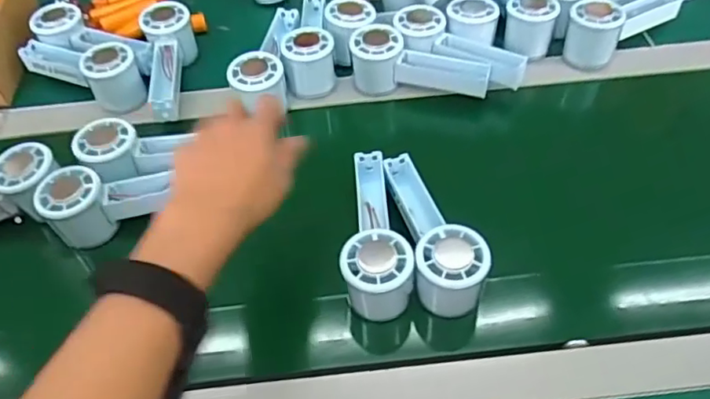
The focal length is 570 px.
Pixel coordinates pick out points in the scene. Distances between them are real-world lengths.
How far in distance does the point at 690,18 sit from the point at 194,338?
95.2cm

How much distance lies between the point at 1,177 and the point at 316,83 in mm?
324

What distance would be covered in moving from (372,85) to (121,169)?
275 mm

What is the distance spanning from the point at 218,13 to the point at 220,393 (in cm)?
49.6

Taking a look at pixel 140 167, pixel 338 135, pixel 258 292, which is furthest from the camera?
pixel 338 135

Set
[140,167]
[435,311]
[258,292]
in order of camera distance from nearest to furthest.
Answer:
1. [435,311]
2. [140,167]
3. [258,292]

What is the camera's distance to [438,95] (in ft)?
2.094

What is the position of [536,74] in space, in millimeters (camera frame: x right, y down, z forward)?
(216, -149, 675)

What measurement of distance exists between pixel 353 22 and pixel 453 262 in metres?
0.326

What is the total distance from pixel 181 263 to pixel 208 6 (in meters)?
0.565

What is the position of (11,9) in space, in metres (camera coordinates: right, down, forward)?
(-0.393, -0.217, 0.650)

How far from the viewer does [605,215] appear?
126.5 cm

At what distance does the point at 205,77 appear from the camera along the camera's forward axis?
2.312 feet

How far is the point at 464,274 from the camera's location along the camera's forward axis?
433 mm

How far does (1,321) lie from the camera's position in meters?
0.664

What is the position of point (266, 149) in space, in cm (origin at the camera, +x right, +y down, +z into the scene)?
(-6.5, -3.7, 42.1)

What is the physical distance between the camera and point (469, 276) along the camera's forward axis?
435 mm

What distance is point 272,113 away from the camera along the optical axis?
0.434 meters

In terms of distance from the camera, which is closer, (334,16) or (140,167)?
(140,167)

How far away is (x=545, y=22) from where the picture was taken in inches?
25.01

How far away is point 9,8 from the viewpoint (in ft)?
2.132

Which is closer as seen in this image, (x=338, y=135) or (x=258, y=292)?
(x=258, y=292)

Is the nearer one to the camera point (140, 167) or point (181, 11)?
point (140, 167)
